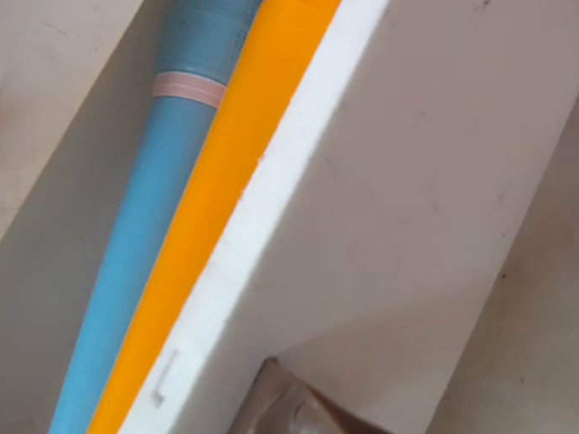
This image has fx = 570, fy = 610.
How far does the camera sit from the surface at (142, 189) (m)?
0.200
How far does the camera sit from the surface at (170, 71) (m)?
0.206
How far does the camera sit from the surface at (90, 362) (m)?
0.191
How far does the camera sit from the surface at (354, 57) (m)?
0.101
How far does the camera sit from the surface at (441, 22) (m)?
0.109
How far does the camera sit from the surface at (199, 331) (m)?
0.108
